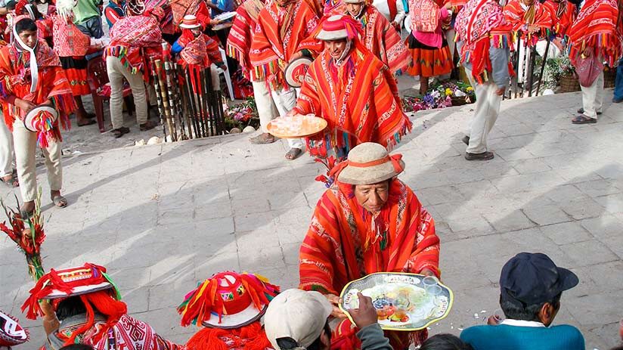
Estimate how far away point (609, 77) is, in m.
8.88
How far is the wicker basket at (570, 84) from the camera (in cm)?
905.5
